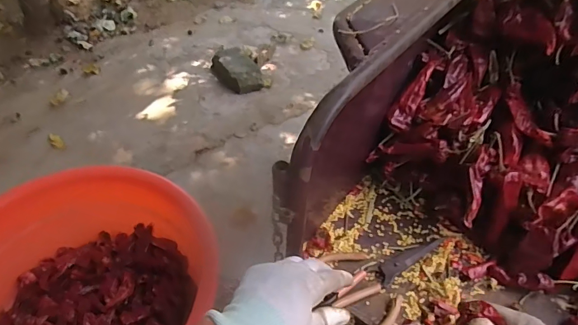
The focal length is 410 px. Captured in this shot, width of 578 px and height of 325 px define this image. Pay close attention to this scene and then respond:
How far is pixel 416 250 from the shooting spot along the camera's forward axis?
20.74 inches

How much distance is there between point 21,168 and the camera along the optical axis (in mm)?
1166

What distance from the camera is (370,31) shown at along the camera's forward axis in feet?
1.52

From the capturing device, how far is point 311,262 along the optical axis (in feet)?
1.39

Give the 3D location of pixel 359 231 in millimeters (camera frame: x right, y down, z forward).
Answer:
(90, 91, 547)

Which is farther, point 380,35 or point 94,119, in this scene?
point 94,119

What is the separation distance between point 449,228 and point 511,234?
68 millimetres

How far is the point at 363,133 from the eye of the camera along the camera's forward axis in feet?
1.86

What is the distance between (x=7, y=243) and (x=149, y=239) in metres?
0.30

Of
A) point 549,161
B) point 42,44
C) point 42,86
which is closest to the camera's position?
point 549,161

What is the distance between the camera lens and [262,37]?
5.627 ft

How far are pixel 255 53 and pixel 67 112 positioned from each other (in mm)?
690

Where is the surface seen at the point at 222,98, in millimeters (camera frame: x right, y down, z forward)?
(-228, -215, 1379)

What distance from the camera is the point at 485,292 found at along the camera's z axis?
491 mm

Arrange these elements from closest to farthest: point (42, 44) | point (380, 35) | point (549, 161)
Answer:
point (380, 35)
point (549, 161)
point (42, 44)

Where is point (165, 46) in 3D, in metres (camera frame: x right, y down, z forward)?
(-0.476, -0.444, 1.554)

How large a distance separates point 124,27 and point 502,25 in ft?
5.15

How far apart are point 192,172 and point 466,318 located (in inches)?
37.54

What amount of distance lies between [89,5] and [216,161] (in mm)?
1157

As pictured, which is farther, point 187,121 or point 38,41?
point 38,41

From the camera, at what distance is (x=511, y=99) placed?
1.773 ft

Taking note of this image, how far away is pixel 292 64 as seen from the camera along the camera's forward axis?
1.57 m

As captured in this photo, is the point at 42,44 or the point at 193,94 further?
the point at 42,44
